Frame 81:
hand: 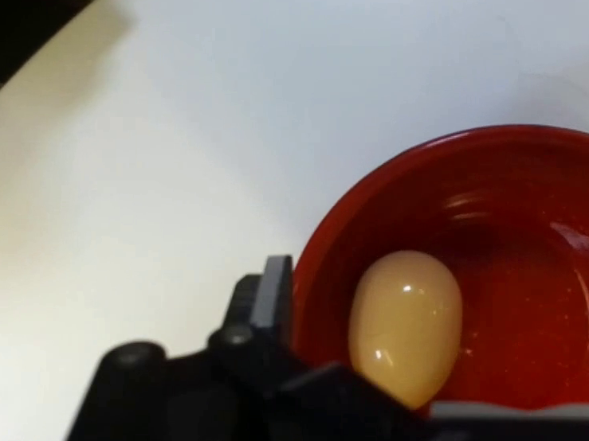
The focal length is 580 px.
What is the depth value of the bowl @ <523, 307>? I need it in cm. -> Approximately 25.6 centimeters.
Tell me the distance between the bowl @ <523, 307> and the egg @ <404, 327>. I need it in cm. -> Approximately 6.1 centimeters.
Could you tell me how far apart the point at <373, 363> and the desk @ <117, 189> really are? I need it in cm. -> Approximately 14.4 centimeters.
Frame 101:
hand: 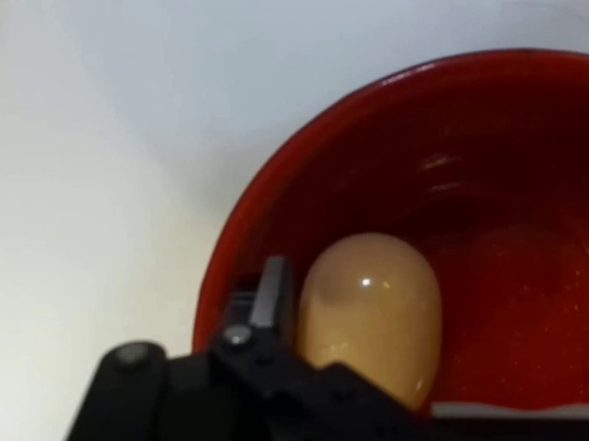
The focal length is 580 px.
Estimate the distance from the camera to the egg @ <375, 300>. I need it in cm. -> Approximately 18.0 centimeters.
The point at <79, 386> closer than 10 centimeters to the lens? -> No.
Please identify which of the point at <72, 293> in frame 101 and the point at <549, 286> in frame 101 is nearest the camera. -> The point at <549, 286> in frame 101.
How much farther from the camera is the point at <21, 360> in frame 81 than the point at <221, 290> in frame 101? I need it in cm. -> 13.8 centimeters.
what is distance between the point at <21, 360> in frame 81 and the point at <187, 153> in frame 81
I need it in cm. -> Approximately 13.4 centimeters.
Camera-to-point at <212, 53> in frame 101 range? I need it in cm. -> Approximately 21.3 centimeters.
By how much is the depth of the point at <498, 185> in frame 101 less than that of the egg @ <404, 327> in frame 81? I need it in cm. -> 4.3 centimeters.
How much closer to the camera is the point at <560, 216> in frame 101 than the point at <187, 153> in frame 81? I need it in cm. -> 8.3 centimeters.
